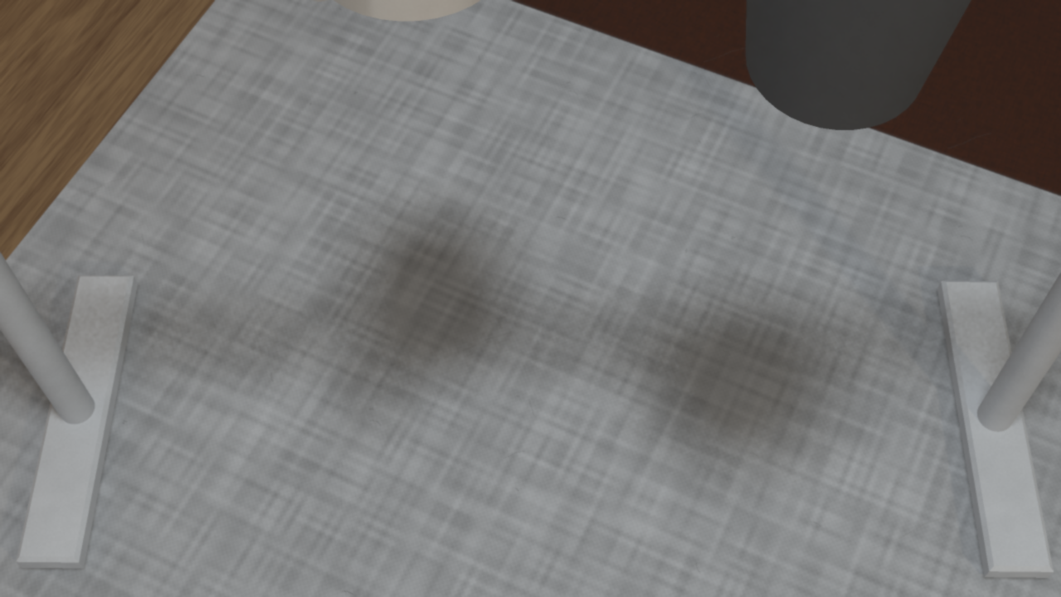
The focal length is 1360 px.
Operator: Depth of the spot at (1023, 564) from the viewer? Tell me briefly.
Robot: Looks like 63.8 centimeters.
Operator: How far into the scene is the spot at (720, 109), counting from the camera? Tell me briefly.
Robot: 79.4 centimeters.
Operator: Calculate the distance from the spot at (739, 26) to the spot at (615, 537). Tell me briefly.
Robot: I get 130.3 centimeters.
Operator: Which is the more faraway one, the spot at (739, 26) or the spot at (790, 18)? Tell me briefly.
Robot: It's the spot at (739, 26).
